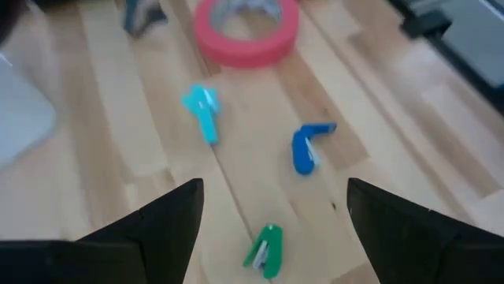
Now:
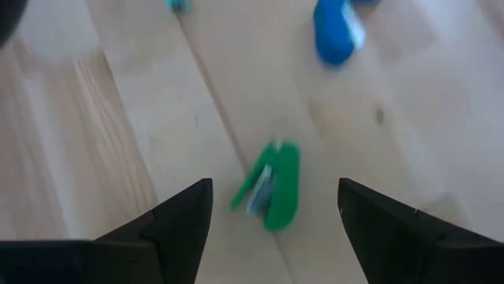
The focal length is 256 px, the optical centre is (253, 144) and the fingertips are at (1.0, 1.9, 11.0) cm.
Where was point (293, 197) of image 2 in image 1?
[280, 257]
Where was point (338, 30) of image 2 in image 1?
[304, 156]
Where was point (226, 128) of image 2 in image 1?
[240, 214]
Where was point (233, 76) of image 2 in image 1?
[244, 182]
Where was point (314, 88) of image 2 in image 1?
[293, 189]
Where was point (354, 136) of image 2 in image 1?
[317, 220]
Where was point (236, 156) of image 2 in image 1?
[247, 232]
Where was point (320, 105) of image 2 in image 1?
[296, 199]
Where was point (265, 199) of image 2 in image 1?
[264, 258]
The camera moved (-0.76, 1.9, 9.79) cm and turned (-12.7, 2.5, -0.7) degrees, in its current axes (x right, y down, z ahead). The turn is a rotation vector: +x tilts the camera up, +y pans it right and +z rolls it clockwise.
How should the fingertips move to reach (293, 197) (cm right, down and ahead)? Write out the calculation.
Match in image 1: (280, 257)
Lens distortion: small
Without the rotation = (280, 257) rotated by (12.7, -2.5, 0.7) degrees = (266, 194)
Parallax in x = 266 − 293 = -27 px
Pixels from centre = 266 − 253 = 13 px
Depth = (focal length × move right − pixels from centre × move ahead) ÷ parallax = (256 × (-0.76) − 13 × 9.79) ÷ (-27) = (-194.56 − 127.27) ÷ (-27) = -321.83 ÷ (-27) = 11.9 cm
Right of the camera = (x − centre x) × depth ÷ focal length = (293 − 253) × 11.9 ÷ 256 = 1.9 cm
Down from the camera = (y − centre y) × depth ÷ focal length = (197 − 144) × 11.9 ÷ 256 = 2.5 cm
From the fingertips = (right, down, depth) − fingertips = (1.9, 2.5, 11.9) − (1.0, 1.9, 11.0) = (0.9, 0.6, 0.9) cm
If I closed now, would that point be between the fingertips? maybe
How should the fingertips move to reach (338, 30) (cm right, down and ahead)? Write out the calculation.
Match in image 1: (304, 156)
Lens distortion: small
Without the rotation = (304, 156) rotated by (12.7, -2.5, 0.7) degrees = (293, 99)
Parallax in y = 99 − 30 = 69 px
Pixels from centre = 99 − 144 = -45 px
Depth = (focal length × move down − pixels from centre × move ahead) ÷ parallax = (256 × 1.9 − (-45) × 9.79) ÷ 69 = (486.4 − (-440.55)) ÷ 69 = 926.95 ÷ 69 = 13.4 cm
Right of the camera = (x − centre x) × depth ÷ focal length = (338 − 253) × 13.4 ÷ 256 = 4.4 cm
Down from the camera = (y − centre y) × depth ÷ focal length = (30 − 144) × 13.4 ÷ 256 = -6.0 cm
From the fingertips = (right, down, depth) − fingertips = (4.4, -6.0, 13.4) − (1.0, 1.9, 11.0) = (3.4, -7.9, 2.4) cm
If I closed now, would that point be between the fingertips? no
